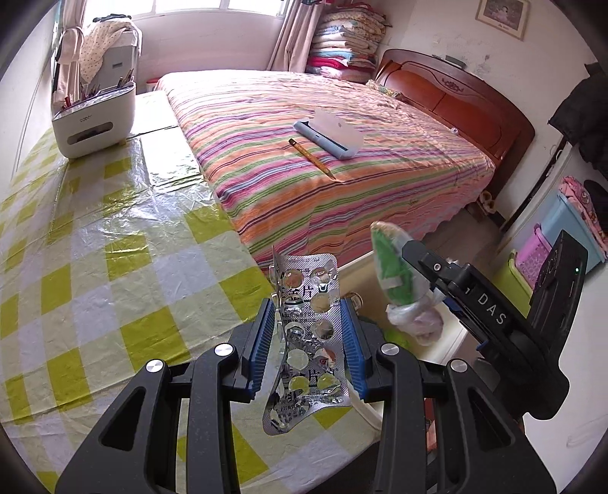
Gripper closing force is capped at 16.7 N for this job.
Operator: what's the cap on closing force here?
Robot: The closing force is capped at 16.7 N.
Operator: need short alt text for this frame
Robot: A robot gripper holds up a blister pack in a bedroom, beside a checked table cover and a striped bed.
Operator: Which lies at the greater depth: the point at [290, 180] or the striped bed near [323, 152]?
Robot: the striped bed near [323, 152]
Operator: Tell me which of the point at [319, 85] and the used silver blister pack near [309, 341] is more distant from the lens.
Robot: the point at [319, 85]
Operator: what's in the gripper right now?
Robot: a used silver blister pack
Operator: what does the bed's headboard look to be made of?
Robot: dark reddish-brown wood
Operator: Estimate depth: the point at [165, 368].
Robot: about 6.5 cm
